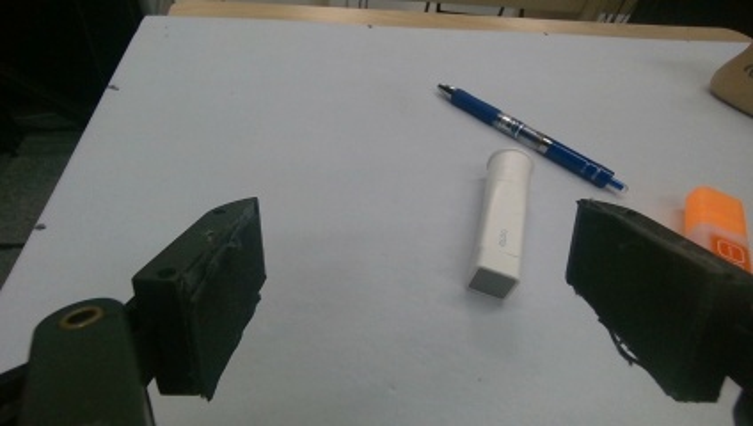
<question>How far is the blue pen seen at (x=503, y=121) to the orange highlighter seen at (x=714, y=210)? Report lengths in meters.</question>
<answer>About 0.133 meters.</answer>
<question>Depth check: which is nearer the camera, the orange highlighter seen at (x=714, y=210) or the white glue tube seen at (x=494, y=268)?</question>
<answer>Closer: the white glue tube</answer>
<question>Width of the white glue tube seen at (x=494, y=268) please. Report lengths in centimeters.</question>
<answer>I'd say 1.9 centimeters.</answer>
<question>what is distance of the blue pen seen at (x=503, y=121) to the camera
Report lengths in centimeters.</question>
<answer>Roughly 27.3 centimeters from the viewpoint.</answer>
